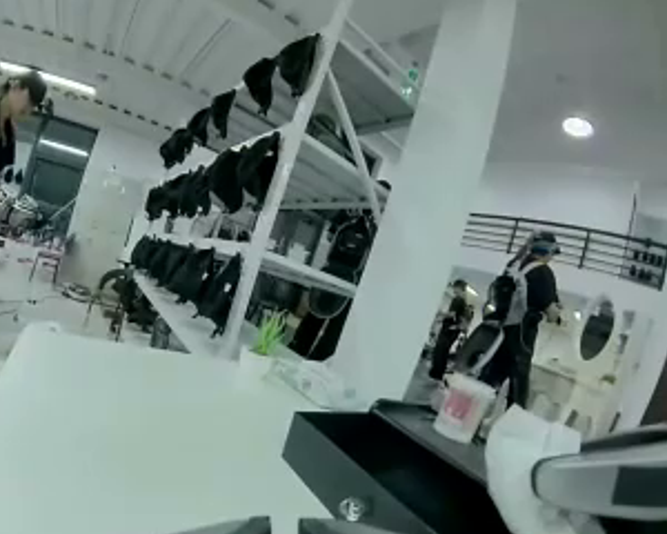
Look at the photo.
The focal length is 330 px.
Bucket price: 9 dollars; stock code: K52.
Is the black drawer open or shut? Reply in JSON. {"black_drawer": "open"}
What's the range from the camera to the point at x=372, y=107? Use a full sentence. The depth at the point at x=372, y=107 is 163.4 cm.
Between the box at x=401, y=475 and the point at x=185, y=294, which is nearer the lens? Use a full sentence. Between the box at x=401, y=475 and the point at x=185, y=294, the nearer to the camera turns out to be the box at x=401, y=475.
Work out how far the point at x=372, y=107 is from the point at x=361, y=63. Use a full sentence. The segment joining the point at x=372, y=107 and the point at x=361, y=63 has a length of 32.7 cm.
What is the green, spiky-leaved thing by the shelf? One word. Plant
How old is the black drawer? I can't tell the black drawer's age from the photo.
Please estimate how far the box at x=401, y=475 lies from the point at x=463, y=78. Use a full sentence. In the real scene, the box at x=401, y=475 and the point at x=463, y=78 are separated by 145.4 cm, point to point.
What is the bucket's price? The bucket's price is 9 dollars.
